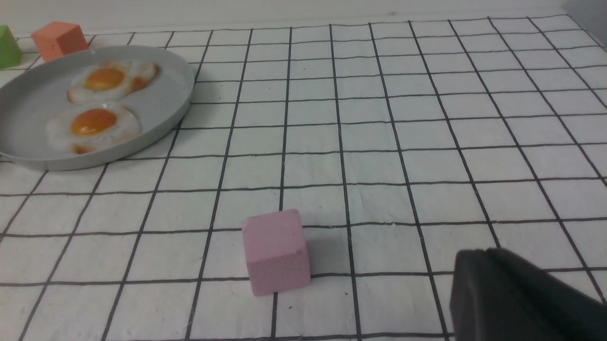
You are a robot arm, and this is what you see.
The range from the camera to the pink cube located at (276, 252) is 24 cm.
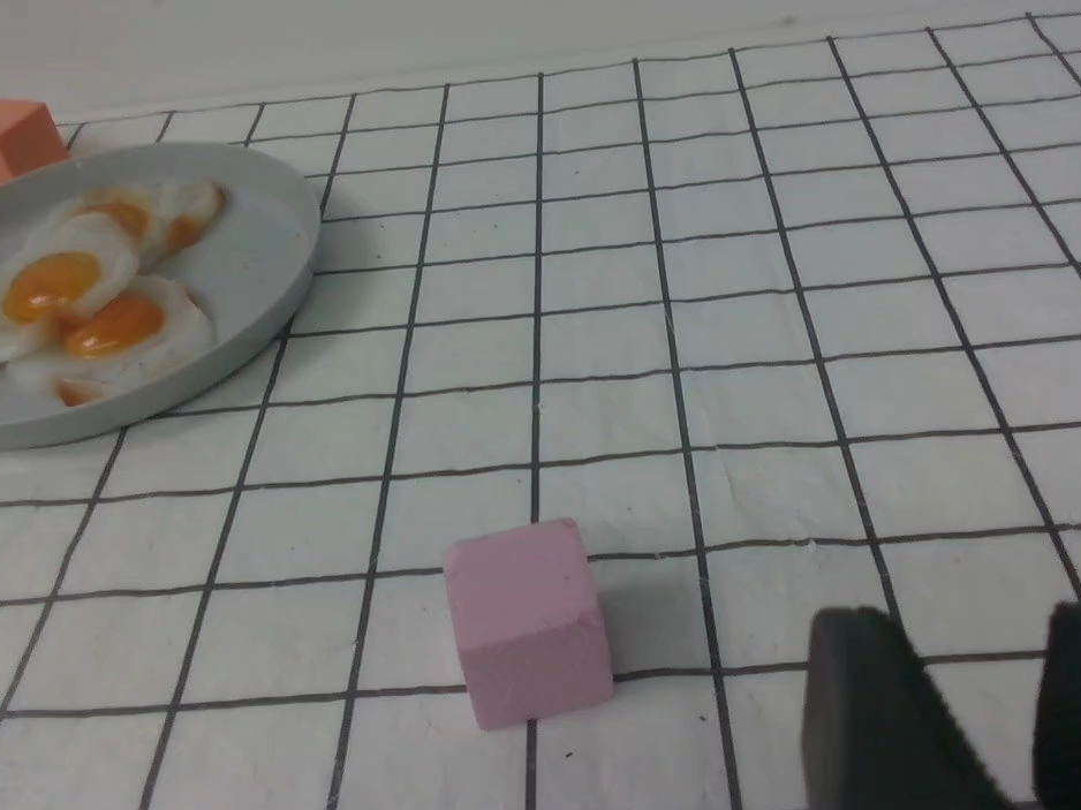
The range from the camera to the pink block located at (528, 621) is 24 cm.
